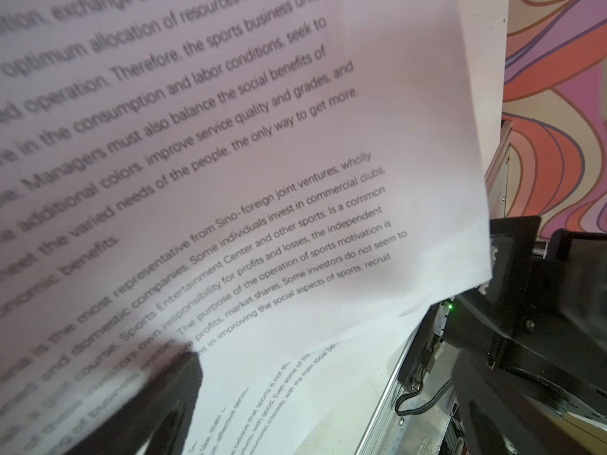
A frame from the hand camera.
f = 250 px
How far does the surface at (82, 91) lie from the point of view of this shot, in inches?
2.5in.
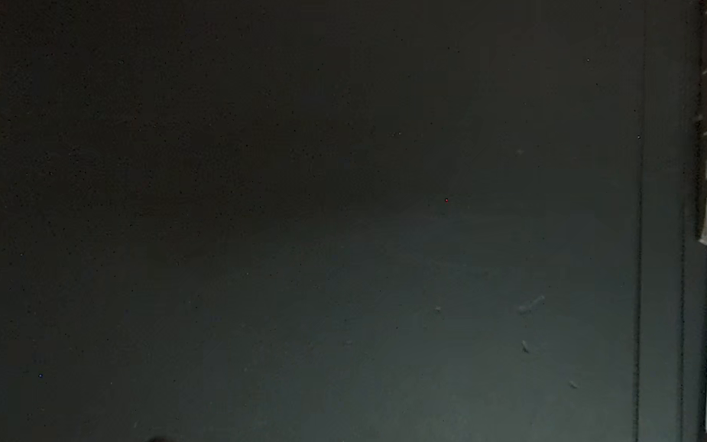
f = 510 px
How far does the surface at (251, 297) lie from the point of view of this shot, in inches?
7.5in.
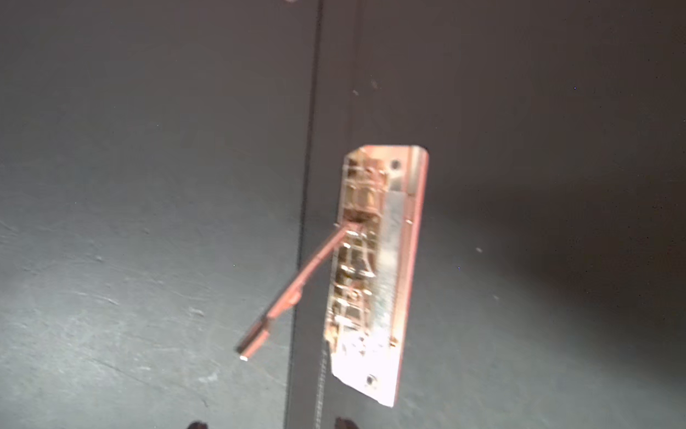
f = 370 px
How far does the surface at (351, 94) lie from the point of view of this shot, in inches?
6.2in.
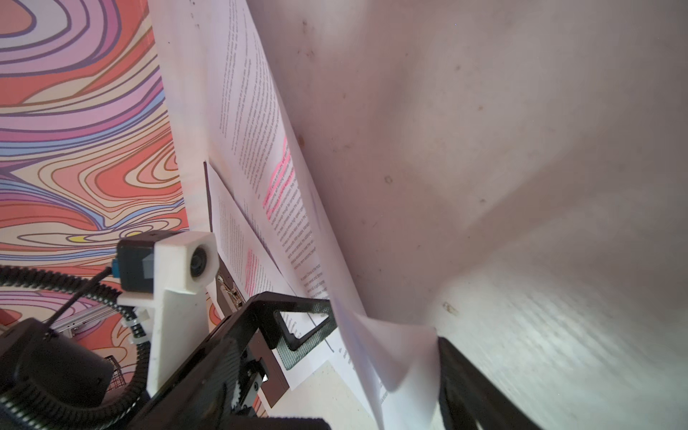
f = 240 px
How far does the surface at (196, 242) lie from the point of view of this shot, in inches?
6.3in.
